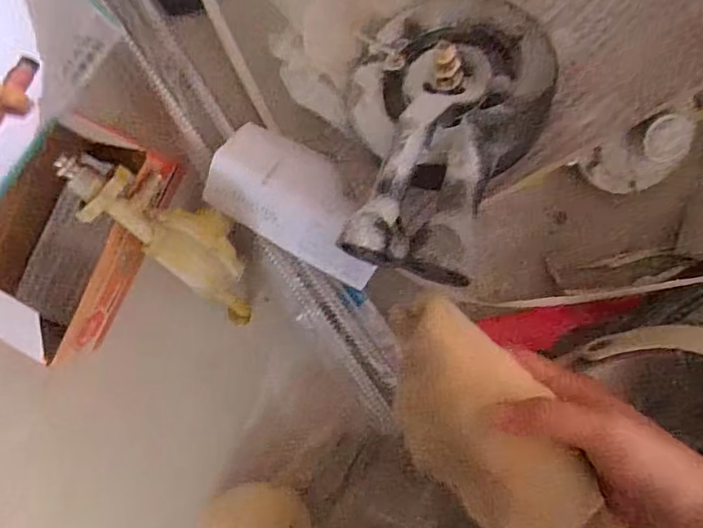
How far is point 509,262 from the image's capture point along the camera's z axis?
17.17 inches

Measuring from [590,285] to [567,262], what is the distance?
2.5 cm

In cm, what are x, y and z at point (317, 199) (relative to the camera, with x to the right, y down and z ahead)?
(-2.6, -4.6, 38.5)

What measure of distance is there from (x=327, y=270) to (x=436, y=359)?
154 mm

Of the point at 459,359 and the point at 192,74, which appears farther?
the point at 192,74

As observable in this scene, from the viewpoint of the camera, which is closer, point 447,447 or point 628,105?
point 447,447

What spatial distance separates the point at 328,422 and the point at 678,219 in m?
0.313

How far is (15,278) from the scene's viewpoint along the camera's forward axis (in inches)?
16.30

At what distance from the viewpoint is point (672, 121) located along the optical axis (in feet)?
1.152

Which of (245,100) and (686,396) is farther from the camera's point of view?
(245,100)

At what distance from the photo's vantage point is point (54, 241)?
1.388ft

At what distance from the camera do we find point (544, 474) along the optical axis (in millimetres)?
258

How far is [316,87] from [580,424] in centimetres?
27.8

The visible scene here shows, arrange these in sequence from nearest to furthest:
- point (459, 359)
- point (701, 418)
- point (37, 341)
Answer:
point (459, 359) → point (701, 418) → point (37, 341)

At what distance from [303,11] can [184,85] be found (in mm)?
104

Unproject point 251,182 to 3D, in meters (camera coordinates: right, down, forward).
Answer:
(-0.074, -0.059, 0.383)

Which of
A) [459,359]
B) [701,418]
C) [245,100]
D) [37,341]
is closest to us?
[459,359]

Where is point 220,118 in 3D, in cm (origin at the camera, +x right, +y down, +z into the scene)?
(-10.3, -11.3, 40.8)

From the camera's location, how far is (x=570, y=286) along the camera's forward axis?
1.389ft

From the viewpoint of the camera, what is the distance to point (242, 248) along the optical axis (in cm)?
42.1

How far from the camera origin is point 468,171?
0.292 m

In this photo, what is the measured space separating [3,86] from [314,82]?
24.0 centimetres

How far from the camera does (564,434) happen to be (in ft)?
0.820
